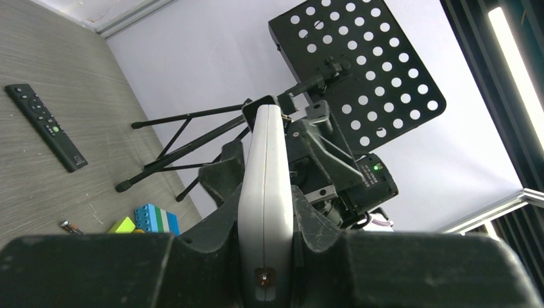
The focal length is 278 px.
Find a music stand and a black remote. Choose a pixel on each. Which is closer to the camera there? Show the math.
Music stand: at (372, 64), depth ≈ 65.0 cm
Black remote: at (45, 125), depth ≈ 42.6 cm
Comparison: 42.6 < 65.0
Closer: black remote
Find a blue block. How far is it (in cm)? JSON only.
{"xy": [154, 219], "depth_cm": 54.9}
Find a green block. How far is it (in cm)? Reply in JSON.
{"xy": [123, 225], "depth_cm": 46.7}
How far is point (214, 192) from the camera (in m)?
0.192
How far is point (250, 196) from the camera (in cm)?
8.7
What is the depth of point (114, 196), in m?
0.522
